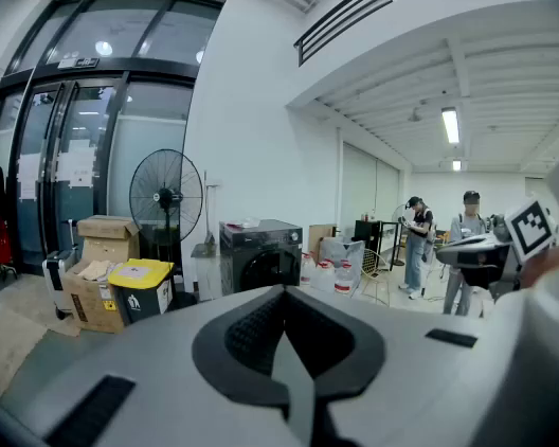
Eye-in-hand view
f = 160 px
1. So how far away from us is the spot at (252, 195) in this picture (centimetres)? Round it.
188
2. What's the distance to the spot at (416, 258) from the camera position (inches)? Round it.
81
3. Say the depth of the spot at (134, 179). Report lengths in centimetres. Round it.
106
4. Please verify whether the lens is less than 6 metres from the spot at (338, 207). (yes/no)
Yes.
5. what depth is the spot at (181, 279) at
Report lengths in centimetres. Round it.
179
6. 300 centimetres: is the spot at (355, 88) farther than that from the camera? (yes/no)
No.
